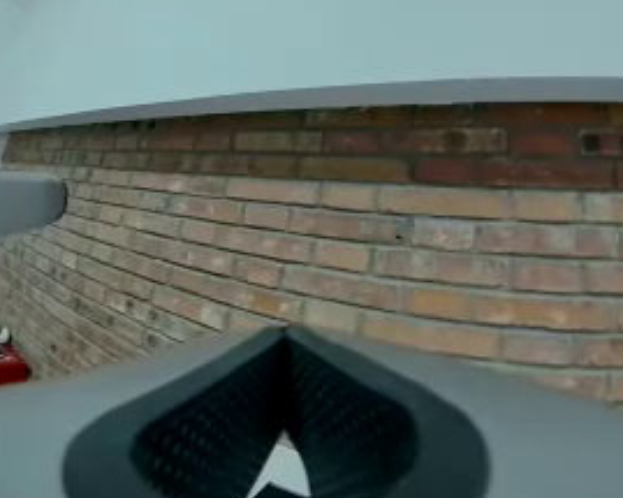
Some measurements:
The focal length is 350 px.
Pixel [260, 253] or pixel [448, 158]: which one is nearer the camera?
pixel [448, 158]
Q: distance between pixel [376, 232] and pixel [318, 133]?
approximately 24.2 centimetres
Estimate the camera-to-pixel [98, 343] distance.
approximately 91.4 centimetres
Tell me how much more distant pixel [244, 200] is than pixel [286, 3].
approximately 17.2 centimetres
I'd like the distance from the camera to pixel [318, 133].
approximately 70.0 centimetres
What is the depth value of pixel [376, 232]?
approximately 64.4 centimetres
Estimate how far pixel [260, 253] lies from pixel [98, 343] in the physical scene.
approximately 58.9 centimetres
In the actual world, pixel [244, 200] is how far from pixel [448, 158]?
approximately 43.2 centimetres
